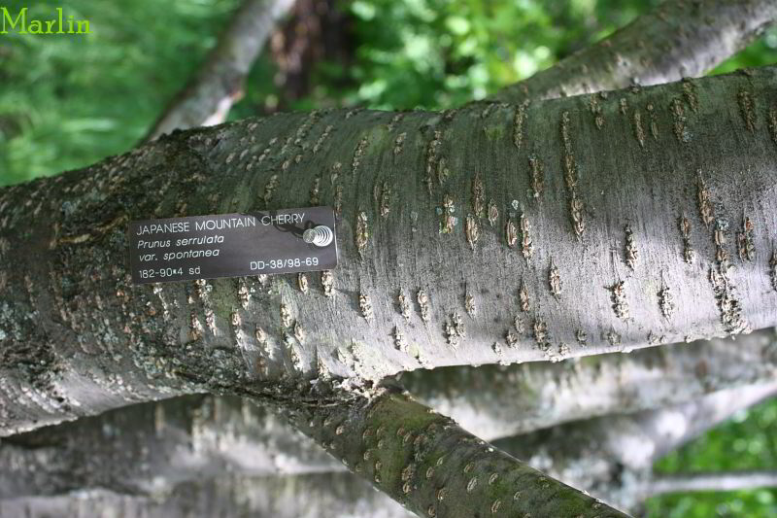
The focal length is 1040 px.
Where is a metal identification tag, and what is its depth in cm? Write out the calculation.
Location: (232, 244)
Opposite edges: (129, 254), (335, 236)
Span in the image = sqrt((335 - 129)^2 + (254 - 236)^2) = 207 px
Physical span ≈ 8.8 cm
Depth = focal length * physical span / span in the image = 1040 * 8.8 / 207 = 44.2 cm
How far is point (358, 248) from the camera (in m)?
0.432
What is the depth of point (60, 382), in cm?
48.6
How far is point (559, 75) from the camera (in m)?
0.555
